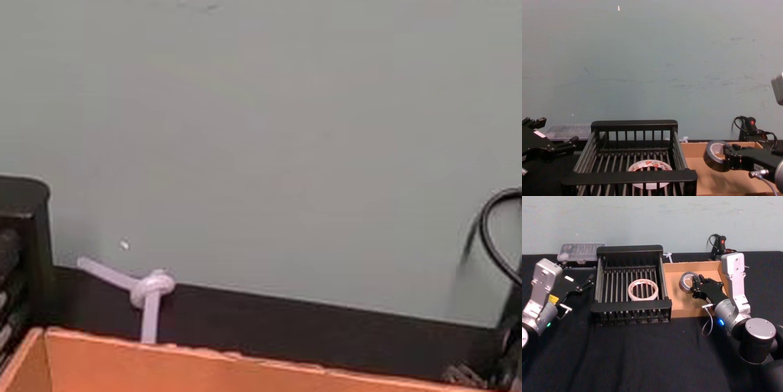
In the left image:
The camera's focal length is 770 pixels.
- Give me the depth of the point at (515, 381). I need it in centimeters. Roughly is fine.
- Around 29cm
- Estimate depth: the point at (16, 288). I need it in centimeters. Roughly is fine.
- Around 29cm
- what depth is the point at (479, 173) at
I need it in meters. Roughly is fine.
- Around 0.36m
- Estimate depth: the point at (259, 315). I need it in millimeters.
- Around 378mm
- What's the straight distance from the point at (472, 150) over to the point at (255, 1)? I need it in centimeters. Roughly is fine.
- Around 12cm
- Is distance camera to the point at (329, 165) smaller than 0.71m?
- Yes
